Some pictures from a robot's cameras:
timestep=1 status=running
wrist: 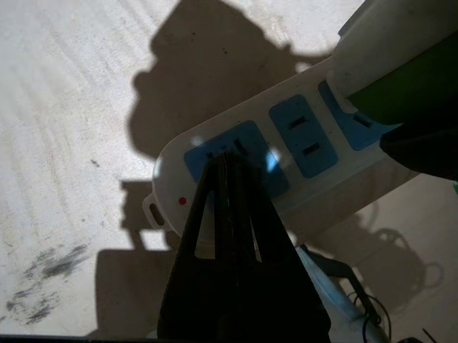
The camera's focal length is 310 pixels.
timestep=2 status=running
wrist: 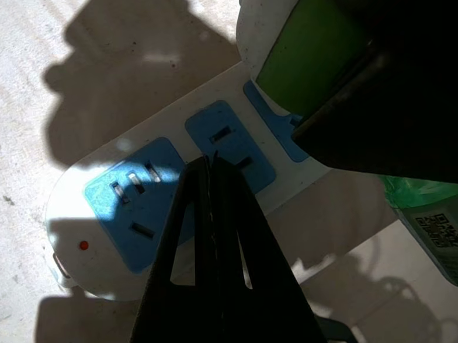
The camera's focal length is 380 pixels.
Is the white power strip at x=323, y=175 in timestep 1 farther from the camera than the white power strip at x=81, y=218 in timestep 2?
yes
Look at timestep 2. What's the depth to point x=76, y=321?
148 millimetres
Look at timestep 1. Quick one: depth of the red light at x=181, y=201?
137 millimetres
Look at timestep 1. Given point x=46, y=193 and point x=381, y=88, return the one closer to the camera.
point x=381, y=88
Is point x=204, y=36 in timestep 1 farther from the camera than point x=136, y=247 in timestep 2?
yes
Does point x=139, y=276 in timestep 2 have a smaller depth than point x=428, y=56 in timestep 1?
no
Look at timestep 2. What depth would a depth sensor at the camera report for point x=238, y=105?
135 millimetres
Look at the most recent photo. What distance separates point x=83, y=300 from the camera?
149 millimetres
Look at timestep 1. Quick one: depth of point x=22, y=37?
156 millimetres
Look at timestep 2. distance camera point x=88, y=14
162 millimetres
